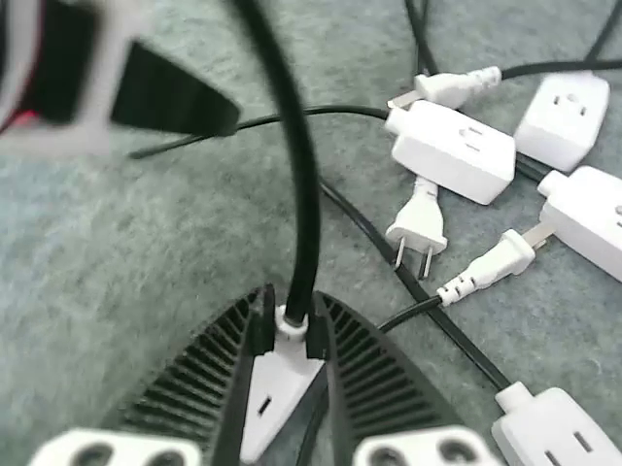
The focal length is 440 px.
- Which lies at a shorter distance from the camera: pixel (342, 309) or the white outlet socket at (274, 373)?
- Looks like pixel (342, 309).
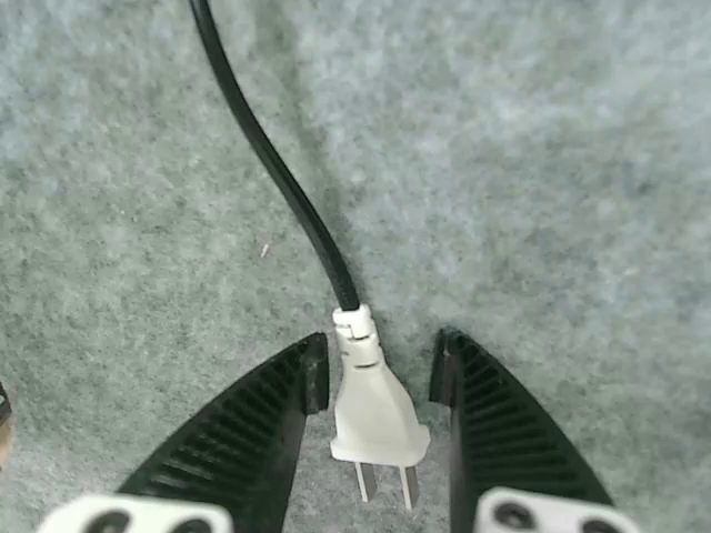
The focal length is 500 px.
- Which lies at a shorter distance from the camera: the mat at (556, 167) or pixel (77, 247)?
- Looks like the mat at (556, 167).
